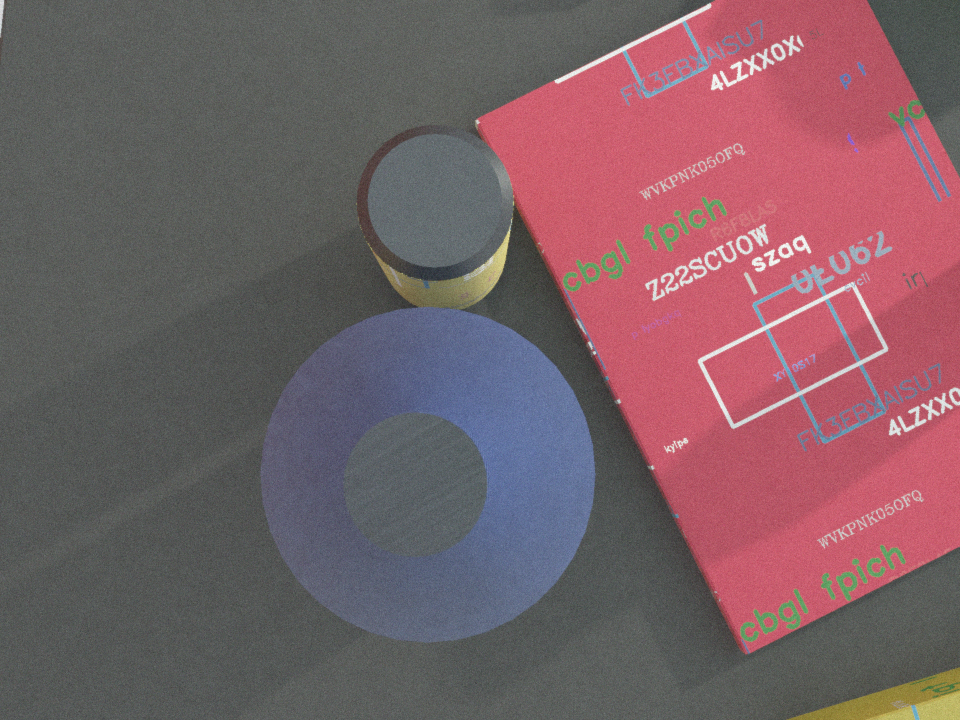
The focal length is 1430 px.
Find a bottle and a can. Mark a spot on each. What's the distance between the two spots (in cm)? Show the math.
Bottle: pixel (427, 474), depth ≈ 29.8 cm
Can: pixel (437, 215), depth ≈ 47.9 cm
Offset across the image ≈ 7.2 cm
Depth offset = 47.9 − 29.8 = 18.1 cm
Total distance = √(offset across the image² + depth offset²) = √(7.2² + 18.1²) = 19.5 cm
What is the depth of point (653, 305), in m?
0.60
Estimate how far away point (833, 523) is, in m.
0.59
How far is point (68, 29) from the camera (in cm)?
61.7
